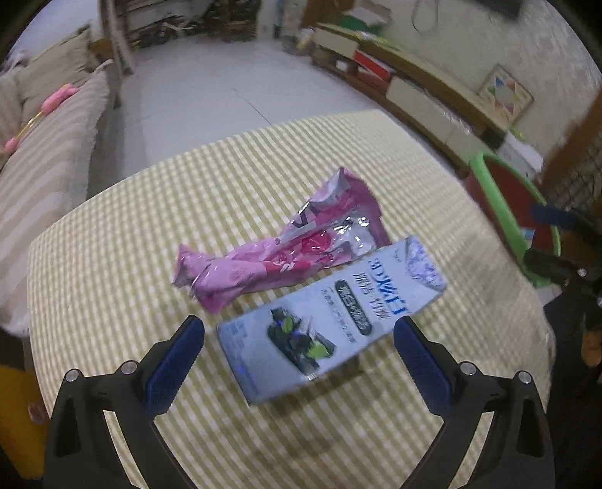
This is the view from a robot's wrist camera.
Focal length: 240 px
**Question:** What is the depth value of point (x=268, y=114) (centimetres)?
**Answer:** 104.7

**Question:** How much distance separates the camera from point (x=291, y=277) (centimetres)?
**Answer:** 15.7

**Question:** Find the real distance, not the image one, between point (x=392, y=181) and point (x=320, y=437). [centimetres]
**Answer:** 25.5

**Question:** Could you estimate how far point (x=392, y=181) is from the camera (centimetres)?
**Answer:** 24.7

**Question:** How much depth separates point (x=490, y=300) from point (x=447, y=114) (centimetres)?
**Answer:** 72.3

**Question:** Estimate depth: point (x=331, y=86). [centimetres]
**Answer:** 134.1

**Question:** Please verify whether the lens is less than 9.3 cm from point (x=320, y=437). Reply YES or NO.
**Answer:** NO

